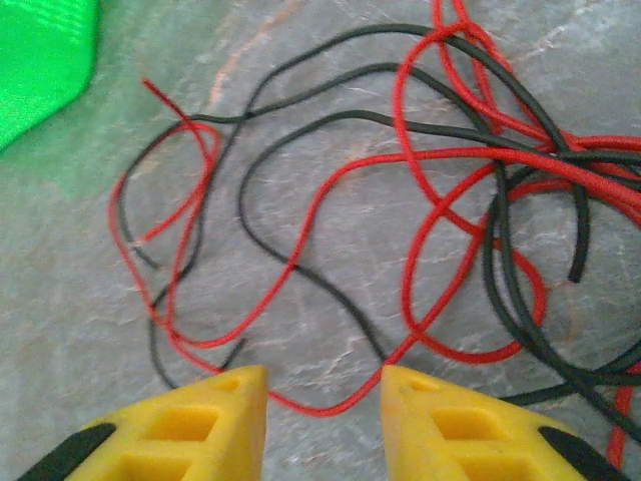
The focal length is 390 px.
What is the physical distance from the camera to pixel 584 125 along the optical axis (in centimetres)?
11.9

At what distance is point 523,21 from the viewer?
13.3 centimetres

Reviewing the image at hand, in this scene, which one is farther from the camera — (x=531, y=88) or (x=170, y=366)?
(x=170, y=366)

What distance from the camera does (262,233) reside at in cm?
19.6

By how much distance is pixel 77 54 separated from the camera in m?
0.317

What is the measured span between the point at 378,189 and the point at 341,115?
0.124 ft

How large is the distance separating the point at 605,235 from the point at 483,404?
7.5 centimetres

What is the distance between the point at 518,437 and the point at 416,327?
7.1cm

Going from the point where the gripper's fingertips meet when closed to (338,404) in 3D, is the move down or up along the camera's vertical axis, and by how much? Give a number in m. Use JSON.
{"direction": "down", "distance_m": 0.034}

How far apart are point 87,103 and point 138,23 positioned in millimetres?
89

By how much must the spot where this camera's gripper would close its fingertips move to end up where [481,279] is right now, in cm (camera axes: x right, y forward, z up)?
(5.3, 4.0, 2.1)

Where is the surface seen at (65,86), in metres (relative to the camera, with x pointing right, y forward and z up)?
(-0.214, 0.320, 0.124)

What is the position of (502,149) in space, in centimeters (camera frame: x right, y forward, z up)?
(5.2, 11.4, 2.6)

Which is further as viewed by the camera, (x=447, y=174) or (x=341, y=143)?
(x=341, y=143)

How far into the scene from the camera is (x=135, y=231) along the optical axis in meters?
0.269

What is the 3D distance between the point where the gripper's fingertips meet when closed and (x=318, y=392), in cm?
8.0

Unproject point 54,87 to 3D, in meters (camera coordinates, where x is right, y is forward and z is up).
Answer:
(-0.219, 0.314, 0.121)

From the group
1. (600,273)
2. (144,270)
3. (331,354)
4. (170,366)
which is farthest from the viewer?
(144,270)

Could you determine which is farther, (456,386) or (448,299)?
(448,299)

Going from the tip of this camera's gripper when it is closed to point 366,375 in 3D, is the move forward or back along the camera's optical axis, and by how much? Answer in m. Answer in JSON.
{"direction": "forward", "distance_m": 0.062}

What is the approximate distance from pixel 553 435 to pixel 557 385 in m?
0.064

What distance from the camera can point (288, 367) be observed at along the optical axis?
178 mm

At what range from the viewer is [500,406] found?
7.0cm

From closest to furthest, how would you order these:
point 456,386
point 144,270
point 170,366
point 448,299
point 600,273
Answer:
1. point 456,386
2. point 600,273
3. point 448,299
4. point 170,366
5. point 144,270

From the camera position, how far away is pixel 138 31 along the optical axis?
295mm

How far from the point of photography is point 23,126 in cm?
38.5

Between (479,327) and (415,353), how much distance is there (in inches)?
1.01
